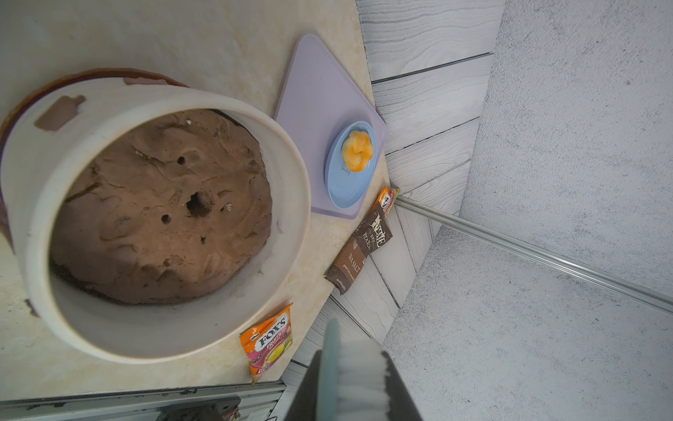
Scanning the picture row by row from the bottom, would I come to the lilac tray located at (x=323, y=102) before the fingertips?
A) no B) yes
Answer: A)
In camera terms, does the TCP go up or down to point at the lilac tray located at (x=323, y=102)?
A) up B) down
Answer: A)
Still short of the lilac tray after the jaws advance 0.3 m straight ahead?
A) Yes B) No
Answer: A)
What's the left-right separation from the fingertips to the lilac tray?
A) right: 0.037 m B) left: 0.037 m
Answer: B)
